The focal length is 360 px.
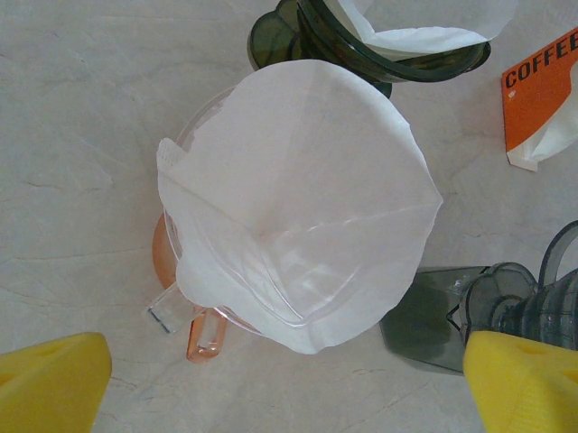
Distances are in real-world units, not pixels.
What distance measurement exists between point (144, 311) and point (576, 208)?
1.759 feet

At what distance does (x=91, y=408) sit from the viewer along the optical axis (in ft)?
0.281

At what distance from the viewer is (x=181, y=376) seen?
0.849 feet

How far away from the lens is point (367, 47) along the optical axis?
0.140 metres

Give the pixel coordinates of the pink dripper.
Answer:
(203, 338)

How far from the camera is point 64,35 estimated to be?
281mm

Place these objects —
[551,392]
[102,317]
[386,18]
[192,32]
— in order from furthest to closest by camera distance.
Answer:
[192,32], [102,317], [386,18], [551,392]

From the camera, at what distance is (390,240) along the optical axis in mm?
147

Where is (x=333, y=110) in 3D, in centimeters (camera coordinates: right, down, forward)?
(2.1, -4.4, 14.6)

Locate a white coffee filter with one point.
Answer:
(298, 207)

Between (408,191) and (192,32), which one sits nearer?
(408,191)

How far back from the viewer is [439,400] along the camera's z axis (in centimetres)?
33.1

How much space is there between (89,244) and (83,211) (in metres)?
0.025

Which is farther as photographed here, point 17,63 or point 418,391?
point 418,391

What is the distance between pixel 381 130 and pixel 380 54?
31 millimetres

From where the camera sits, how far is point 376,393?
310 mm

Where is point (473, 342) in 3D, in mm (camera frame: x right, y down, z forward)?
(49, 32, 90)

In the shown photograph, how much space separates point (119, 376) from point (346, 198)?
205mm

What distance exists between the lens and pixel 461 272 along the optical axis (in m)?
0.268
